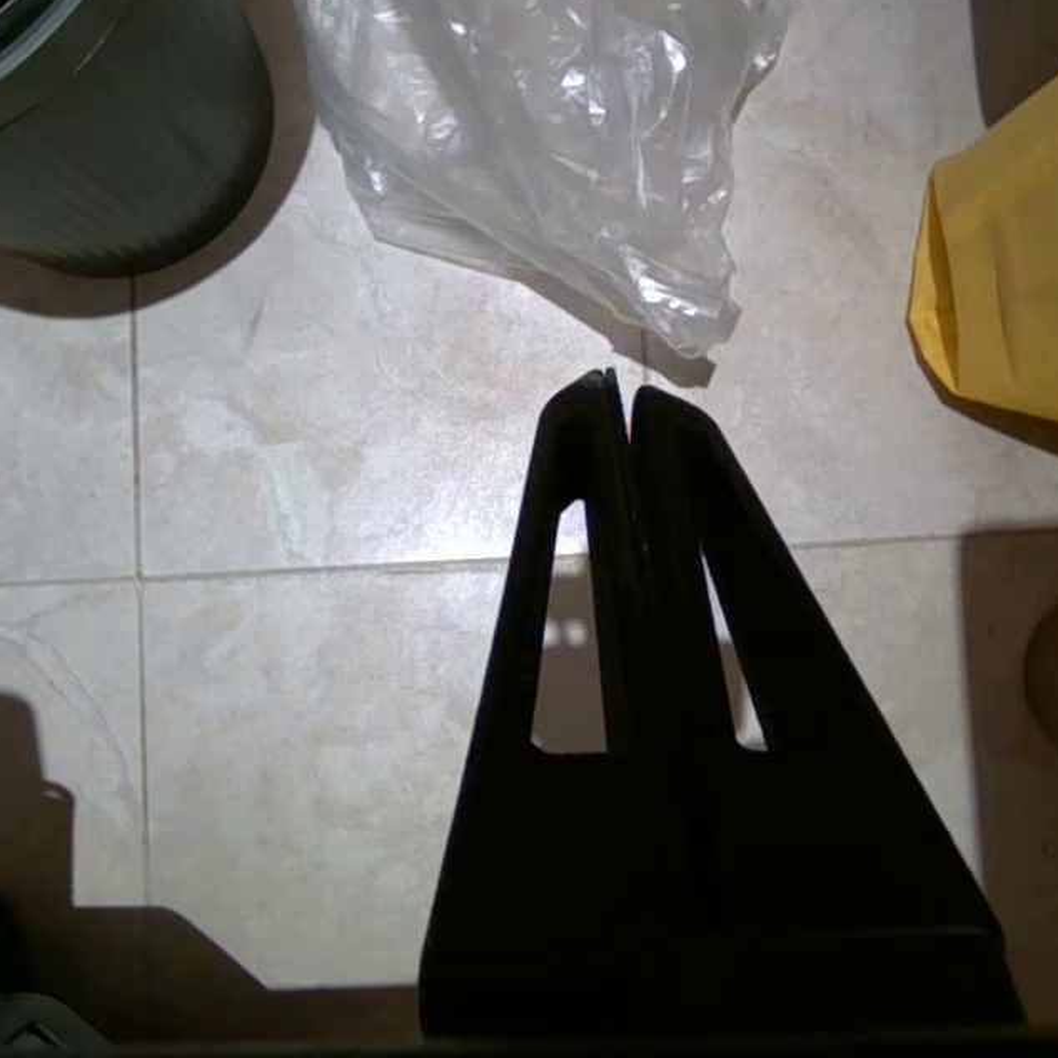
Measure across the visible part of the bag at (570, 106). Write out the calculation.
Physical size ≈ 22.7 cm
Edges: (319, 106), (736, 106)
Size in the image = 736 - 319 = 417 px
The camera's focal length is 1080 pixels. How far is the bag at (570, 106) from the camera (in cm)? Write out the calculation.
Depth = focal length · physical size / size in the image = 1080 · 22.7 / 417 = 58.8 cm
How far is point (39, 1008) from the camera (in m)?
0.433
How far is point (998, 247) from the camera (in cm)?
53.4
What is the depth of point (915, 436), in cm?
63.1
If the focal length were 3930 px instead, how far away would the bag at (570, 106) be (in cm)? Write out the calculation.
Depth = focal length · physical size / size in the image = 3930 · 22.7 / 417 = 213.9 cm
